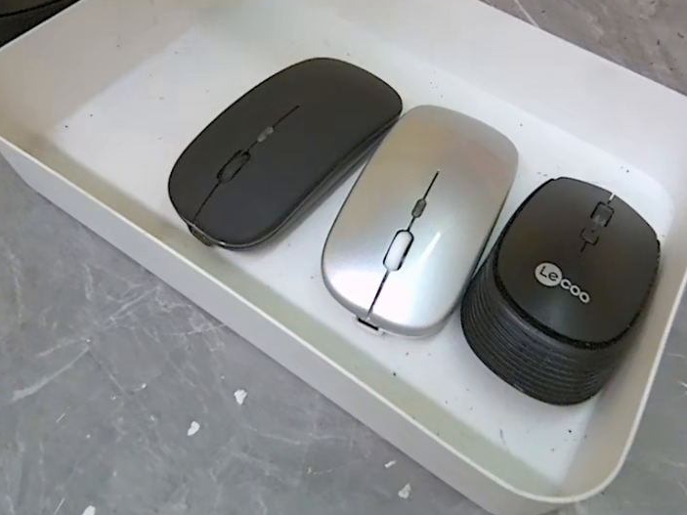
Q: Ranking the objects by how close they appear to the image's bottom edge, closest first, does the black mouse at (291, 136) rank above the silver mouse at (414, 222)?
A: no
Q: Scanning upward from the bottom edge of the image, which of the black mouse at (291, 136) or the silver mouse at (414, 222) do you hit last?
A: the black mouse
